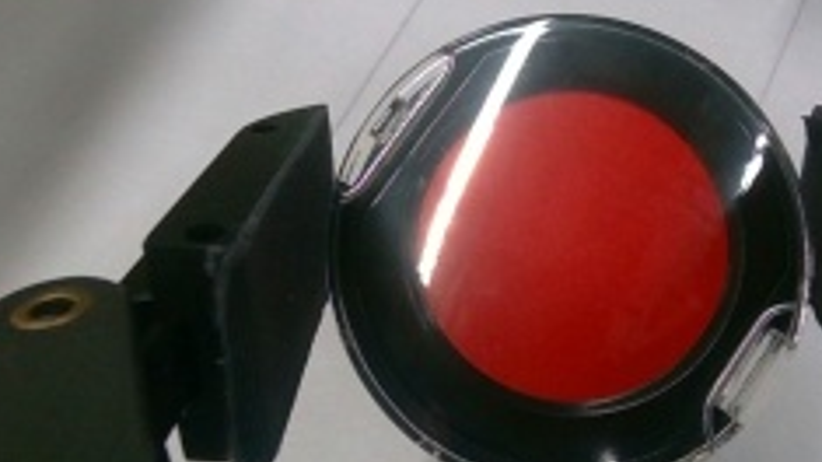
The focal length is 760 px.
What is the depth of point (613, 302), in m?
0.09
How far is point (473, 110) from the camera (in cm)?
9.3
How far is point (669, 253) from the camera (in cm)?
9.1
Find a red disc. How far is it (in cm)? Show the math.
Position in the image: (571, 250)
Edges: (465, 140), (681, 356)
Size in pixels = sqrt((681 - 465)**2 + (356 - 140)**2) = 305 px
Physical size ~ 3.6 cm
Distance = focal length * physical size / size in pixels = 760 * 3.6 / 305 = 9.0 cm
